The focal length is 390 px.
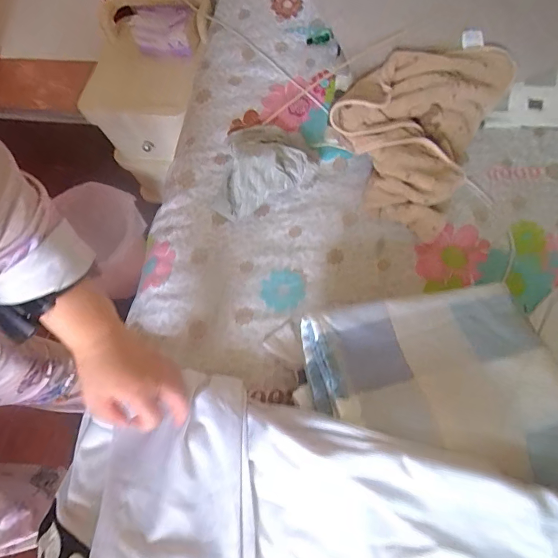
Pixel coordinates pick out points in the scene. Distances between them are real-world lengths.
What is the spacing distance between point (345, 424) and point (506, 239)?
15.74 inches

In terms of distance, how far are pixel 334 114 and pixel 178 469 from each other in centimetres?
53.7

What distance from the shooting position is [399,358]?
1.441ft

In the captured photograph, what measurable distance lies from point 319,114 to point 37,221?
52.0cm

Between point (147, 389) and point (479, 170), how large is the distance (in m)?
0.618

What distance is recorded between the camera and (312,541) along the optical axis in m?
0.394

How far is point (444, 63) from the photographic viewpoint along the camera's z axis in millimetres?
605

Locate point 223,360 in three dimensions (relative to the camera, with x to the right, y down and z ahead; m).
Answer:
(-0.075, 0.109, 0.523)

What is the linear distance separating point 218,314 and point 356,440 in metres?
0.258

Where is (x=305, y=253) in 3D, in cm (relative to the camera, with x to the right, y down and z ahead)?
(3.9, -3.8, 58.5)

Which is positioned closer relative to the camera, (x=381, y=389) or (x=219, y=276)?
(x=381, y=389)

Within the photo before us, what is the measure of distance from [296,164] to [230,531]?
1.615 ft

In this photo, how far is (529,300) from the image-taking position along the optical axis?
54.0 centimetres

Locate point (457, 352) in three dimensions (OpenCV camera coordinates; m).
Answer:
(0.204, 0.084, 0.445)

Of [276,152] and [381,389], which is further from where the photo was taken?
[276,152]

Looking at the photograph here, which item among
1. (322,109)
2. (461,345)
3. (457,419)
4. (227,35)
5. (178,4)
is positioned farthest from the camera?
(178,4)

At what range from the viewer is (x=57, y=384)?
2.304 ft

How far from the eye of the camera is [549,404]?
40.7 centimetres

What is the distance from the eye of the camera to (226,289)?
565mm

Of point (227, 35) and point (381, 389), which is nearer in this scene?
point (381, 389)

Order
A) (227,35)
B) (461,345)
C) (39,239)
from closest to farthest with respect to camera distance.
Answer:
(39,239) → (461,345) → (227,35)

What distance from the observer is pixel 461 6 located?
89.3 cm

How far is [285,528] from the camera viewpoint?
1.330 feet
